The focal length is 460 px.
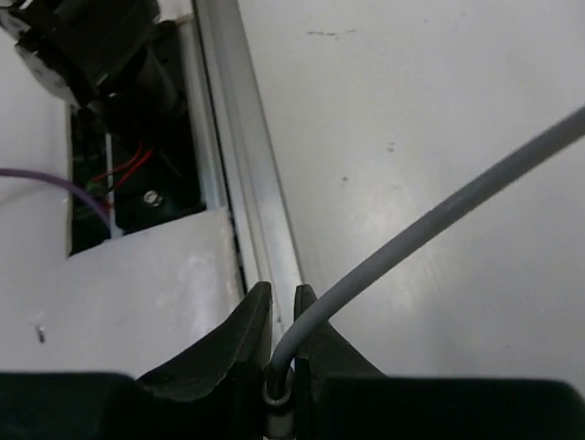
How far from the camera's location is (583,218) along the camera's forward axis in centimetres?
27.9

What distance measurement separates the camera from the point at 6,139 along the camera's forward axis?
417 millimetres

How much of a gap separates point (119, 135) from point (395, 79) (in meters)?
0.218

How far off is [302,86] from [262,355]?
0.307 metres

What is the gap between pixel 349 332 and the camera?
283 mm

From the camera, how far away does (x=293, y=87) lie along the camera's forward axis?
373 mm

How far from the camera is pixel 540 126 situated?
0.310 meters

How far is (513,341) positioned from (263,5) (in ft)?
1.125

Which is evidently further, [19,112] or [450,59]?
[19,112]

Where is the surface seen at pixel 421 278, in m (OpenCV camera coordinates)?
(0.081, 0.036, 0.286)

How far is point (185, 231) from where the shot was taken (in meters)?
0.332

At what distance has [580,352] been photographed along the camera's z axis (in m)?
0.249

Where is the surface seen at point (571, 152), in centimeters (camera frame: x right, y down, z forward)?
(18.3, -4.4, 29.8)

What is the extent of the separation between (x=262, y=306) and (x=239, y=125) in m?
0.272

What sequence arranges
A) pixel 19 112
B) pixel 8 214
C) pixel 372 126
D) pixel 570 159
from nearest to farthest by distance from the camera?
pixel 570 159, pixel 372 126, pixel 8 214, pixel 19 112

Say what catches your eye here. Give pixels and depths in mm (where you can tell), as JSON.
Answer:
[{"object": "cable", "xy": [484, 185]}, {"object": "aluminium rail", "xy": [227, 133], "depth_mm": 371}]

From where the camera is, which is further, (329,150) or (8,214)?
(8,214)

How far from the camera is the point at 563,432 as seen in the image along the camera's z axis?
0.030m
